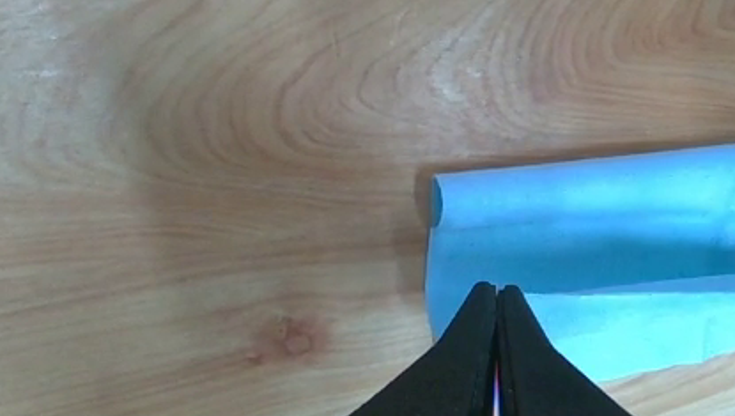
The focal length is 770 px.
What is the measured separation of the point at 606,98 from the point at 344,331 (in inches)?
3.00

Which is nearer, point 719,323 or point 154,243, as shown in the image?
point 154,243

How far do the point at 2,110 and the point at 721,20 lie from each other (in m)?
0.14

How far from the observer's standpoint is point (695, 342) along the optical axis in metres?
0.19

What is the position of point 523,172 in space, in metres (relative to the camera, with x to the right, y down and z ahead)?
(0.034, -0.008, 0.161)

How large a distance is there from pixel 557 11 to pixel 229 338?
9.4cm

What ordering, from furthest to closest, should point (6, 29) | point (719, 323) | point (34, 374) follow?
point (719, 323) > point (34, 374) > point (6, 29)

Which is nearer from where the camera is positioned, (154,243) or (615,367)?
(154,243)

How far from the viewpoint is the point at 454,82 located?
0.500 ft

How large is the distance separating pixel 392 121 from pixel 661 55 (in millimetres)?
62

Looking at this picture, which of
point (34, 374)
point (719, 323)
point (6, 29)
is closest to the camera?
point (6, 29)

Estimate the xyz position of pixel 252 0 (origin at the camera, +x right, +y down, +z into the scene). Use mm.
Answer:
(-20, -36, 139)

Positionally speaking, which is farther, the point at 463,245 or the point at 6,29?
the point at 463,245

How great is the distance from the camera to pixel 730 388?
20.4cm

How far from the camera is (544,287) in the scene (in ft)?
0.57

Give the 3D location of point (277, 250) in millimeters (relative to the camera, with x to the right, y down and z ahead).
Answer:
(-17, 8, 158)

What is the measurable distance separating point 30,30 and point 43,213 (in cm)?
3.2

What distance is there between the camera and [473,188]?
6.27 inches

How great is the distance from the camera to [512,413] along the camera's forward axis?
0.274ft

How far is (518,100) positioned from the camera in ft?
0.51

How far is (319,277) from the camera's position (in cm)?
16.2

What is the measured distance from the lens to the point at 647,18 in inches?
6.15
